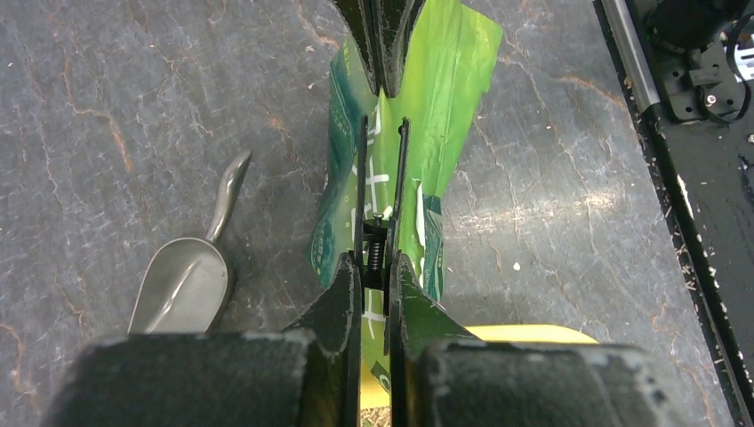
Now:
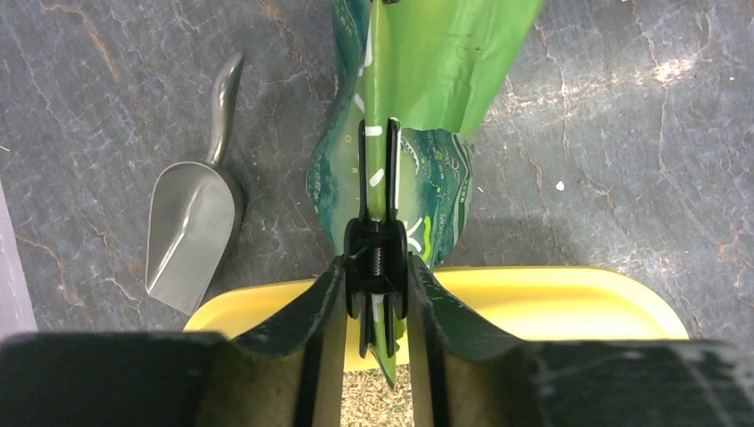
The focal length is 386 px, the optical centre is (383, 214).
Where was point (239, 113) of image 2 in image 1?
[239, 200]
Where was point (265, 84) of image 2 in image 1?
[264, 177]
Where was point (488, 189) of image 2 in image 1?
[456, 269]
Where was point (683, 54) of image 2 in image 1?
[595, 166]
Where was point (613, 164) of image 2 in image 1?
[556, 248]
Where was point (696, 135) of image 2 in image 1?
[616, 226]
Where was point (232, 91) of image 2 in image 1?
[239, 180]
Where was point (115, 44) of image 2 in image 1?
[134, 141]
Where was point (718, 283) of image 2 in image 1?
[658, 351]
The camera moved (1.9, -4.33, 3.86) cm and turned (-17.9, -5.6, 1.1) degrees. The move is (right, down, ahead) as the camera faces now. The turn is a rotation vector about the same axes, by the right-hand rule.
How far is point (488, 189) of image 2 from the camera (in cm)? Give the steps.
In image 1: (456, 269)
Lens distortion: small
Without the rotation = (456, 269) rotated by (17.9, 5.6, -1.1) degrees = (497, 145)
Shift in y = 145 − 189 = -44 px
Pixels from centre = 145 − 214 = -69 px
Depth = (focal length × move down − pixels from centre × move ahead) ÷ shift = (386 × (-4.33) − (-69) × 3.86) ÷ (-44) = (-1671.38 − (-266.34)) ÷ (-44) = -1405.04 ÷ (-44) = 31.9 cm
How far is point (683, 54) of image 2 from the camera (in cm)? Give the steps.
In image 1: (595, 166)
Lens distortion: small
Without the rotation = (595, 166) rotated by (17.9, 5.6, -1.1) degrees = (670, 21)
Shift in y = 21 − 54 = -33 px
Pixels from centre = 21 − 214 = -193 px
Depth = (focal length × move down − pixels from centre × move ahead) ÷ shift = (386 × (-4.33) − (-193) × 3.86) ÷ (-33) = (-1671.38 − (-744.98)) ÷ (-33) = -926.4 ÷ (-33) = 28.1 cm
